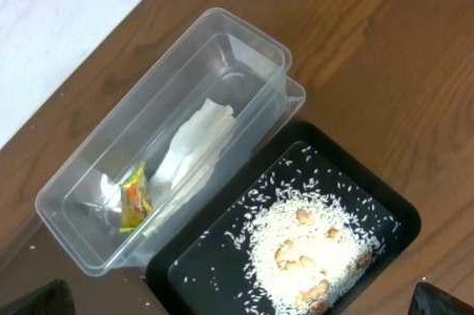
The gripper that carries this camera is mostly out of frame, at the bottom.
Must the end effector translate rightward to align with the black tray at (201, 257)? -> no
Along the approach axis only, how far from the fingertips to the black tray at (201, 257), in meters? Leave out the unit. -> 0.28
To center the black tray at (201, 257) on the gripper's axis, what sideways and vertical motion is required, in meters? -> left: 0.05 / down: 0.19
